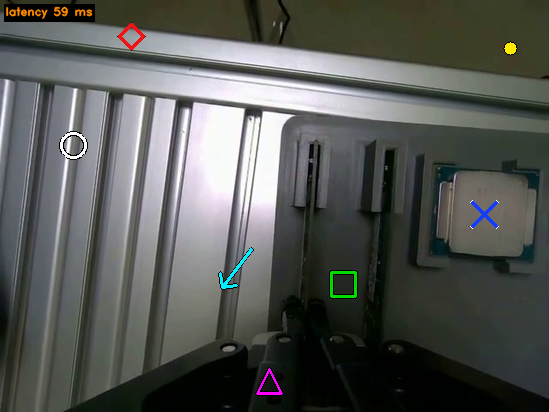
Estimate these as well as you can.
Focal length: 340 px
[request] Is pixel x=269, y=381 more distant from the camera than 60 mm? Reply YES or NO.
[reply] YES
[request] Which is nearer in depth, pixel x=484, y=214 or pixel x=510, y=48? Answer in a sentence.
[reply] It looks like pixel x=484, y=214 is nearer.
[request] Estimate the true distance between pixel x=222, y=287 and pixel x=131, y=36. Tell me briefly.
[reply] Close to 149 mm.
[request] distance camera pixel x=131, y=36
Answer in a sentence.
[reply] It's 186 mm away.
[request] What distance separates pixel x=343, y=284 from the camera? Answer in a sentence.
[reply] I'd estimate 179 mm.
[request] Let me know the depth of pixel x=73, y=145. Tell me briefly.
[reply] About 190 mm from the camera.
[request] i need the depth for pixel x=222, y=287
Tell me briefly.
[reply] 190 mm or so.
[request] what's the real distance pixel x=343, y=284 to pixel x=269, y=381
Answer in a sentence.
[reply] My estimate is 104 mm.
